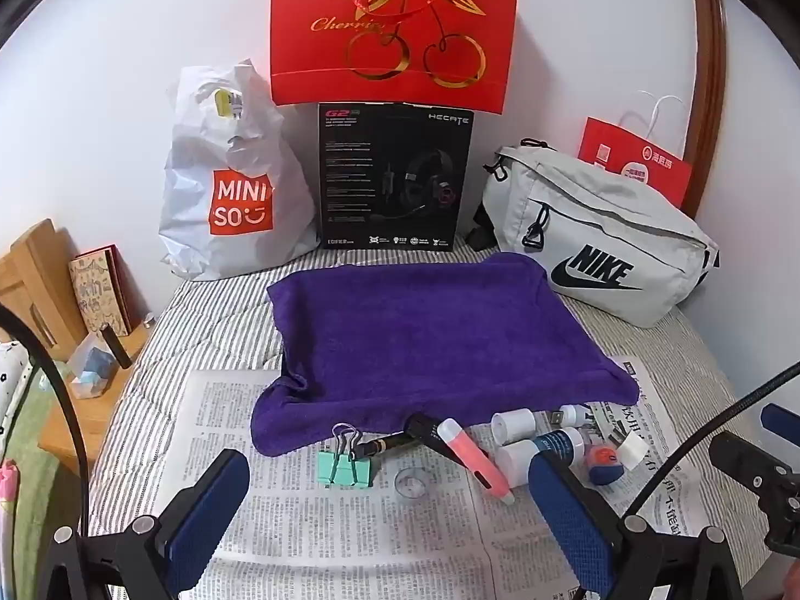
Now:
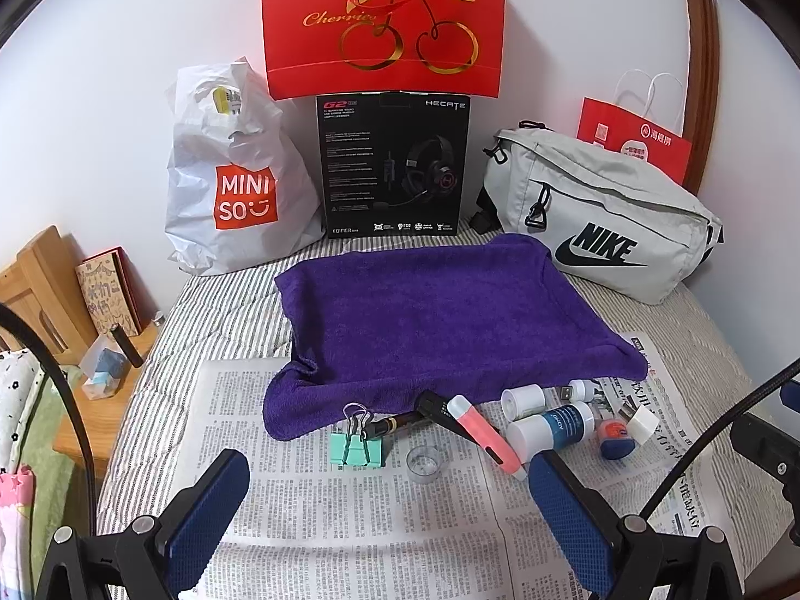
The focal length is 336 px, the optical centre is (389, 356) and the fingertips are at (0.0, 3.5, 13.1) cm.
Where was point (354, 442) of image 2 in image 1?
[342, 461]
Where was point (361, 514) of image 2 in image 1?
[347, 534]
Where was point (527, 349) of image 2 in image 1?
[519, 371]
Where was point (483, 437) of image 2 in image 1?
[472, 461]
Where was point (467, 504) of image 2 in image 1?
[454, 527]
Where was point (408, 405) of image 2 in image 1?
[398, 426]
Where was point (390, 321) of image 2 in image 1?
[382, 338]
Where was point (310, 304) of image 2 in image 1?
[301, 317]
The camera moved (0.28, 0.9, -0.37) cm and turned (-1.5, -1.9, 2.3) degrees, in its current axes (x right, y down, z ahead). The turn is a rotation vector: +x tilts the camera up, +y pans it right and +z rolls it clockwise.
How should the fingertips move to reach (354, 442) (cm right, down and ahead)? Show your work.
Match in image 1: (342, 461)
Lens distortion: too large to triangulate
Estimated depth ≈ 25.6 cm
Right of the camera ≈ -2.8 cm
Down from the camera ≈ 6.7 cm
Offset = (right, down, depth) - fingertips = (-2.8, 6.7, 25.6) - (0.0, 3.5, 13.1) = (-2.8, 3.2, 12.5) cm
Is that point where the fingertips would close? no
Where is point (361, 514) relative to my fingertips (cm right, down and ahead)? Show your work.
Match in image 1: (347, 534)
Lens distortion: too large to triangulate
Estimated depth ≈ 23.0 cm
Right of the camera ≈ -2.1 cm
Down from the camera ≈ 11.7 cm
Offset = (right, down, depth) - fingertips = (-2.1, 11.7, 23.0) - (0.0, 3.5, 13.1) = (-2.1, 8.2, 9.9) cm
Is that point where the fingertips would close? no
